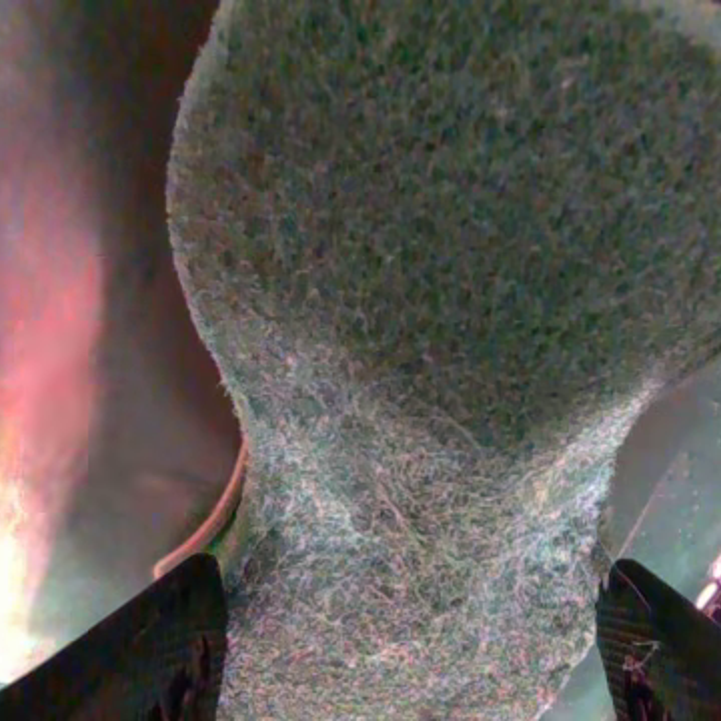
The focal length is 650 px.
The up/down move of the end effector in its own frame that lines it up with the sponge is 2.3 inches up.
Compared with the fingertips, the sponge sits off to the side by 0.5 inches right.
